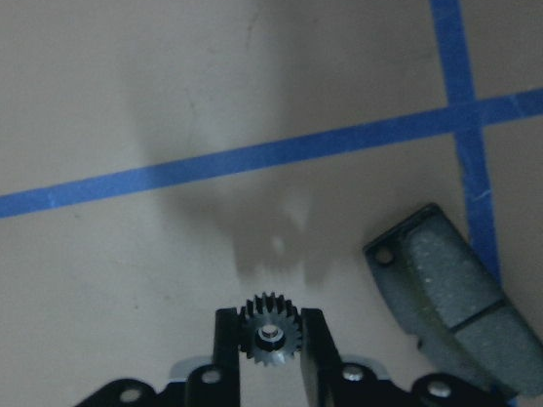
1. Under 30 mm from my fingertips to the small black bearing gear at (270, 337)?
Yep
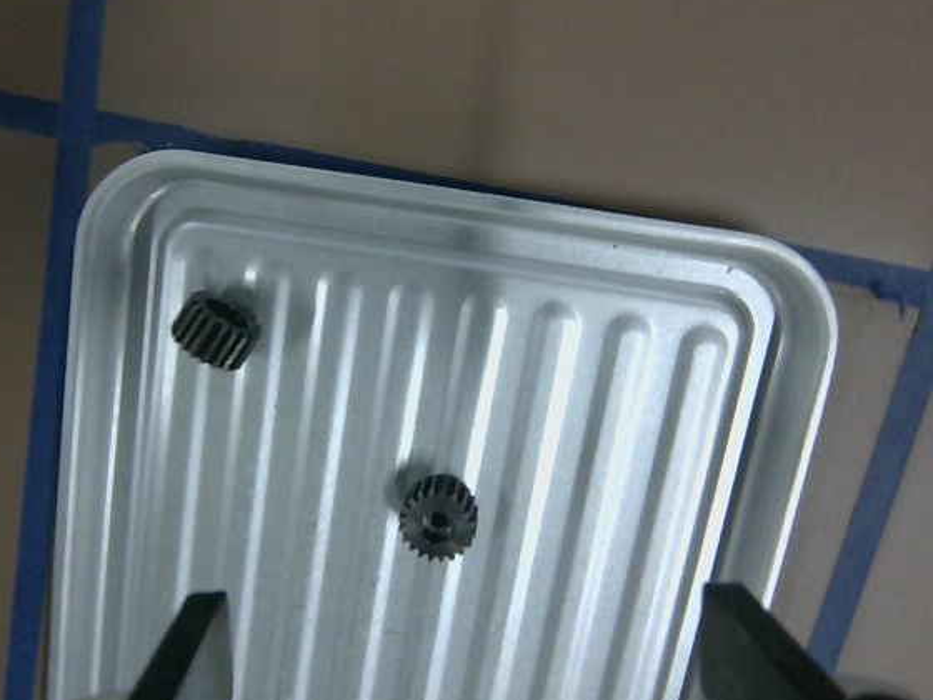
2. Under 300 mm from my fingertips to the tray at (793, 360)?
Yep
